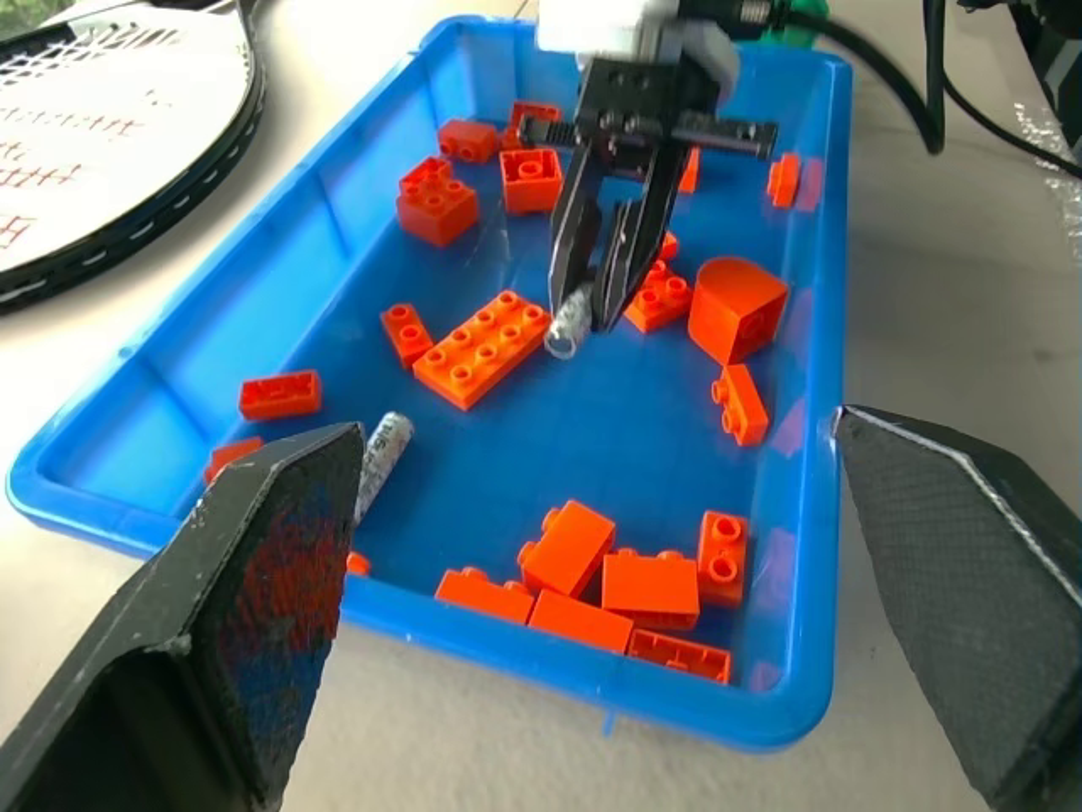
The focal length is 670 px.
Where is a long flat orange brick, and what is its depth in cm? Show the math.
Position in the image: (489, 347)
Endpoints: (435, 391), (534, 303)
Size in the image = √((534 − 435)² + (391 − 303)²) = 132 px
Real size ≈ 5.7 cm
Depth = focal length × real size ÷ size in the image = 670 × 5.7 ÷ 132 = 28.9 cm
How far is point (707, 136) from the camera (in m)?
0.230
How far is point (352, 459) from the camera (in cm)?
9.5
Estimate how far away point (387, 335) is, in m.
0.296
